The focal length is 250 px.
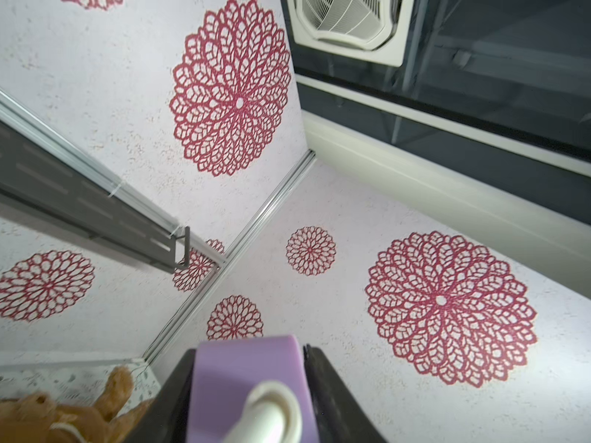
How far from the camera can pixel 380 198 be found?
36.00 inches

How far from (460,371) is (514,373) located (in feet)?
0.37

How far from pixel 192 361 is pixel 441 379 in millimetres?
818

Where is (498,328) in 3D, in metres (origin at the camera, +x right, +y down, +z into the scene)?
(0.515, 0.257, 0.729)

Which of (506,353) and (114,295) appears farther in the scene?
(506,353)

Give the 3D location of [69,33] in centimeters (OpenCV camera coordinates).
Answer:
(-31.3, -24.7, 29.8)

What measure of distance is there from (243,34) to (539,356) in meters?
0.99

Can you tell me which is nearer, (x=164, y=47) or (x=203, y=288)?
(x=164, y=47)

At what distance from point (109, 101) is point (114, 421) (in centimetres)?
56.1

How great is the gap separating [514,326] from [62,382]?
1.11 meters

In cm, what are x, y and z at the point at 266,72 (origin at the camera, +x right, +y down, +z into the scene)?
(-7.7, -35.7, 62.8)

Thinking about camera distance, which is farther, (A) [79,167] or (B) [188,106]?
(B) [188,106]

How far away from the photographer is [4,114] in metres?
0.26

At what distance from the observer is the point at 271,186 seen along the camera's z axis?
91.6 cm

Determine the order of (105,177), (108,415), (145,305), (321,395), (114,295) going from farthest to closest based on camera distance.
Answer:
1. (145,305)
2. (114,295)
3. (108,415)
4. (105,177)
5. (321,395)

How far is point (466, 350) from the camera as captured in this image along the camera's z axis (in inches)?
28.32

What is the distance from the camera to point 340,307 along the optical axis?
0.80 metres

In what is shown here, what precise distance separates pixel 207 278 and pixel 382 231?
63.1cm

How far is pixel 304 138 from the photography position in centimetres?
93.9

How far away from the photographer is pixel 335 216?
917mm

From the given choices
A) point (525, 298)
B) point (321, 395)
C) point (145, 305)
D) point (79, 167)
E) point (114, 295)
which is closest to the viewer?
point (321, 395)

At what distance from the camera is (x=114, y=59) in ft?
1.17

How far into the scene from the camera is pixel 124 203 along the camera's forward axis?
45.8 centimetres
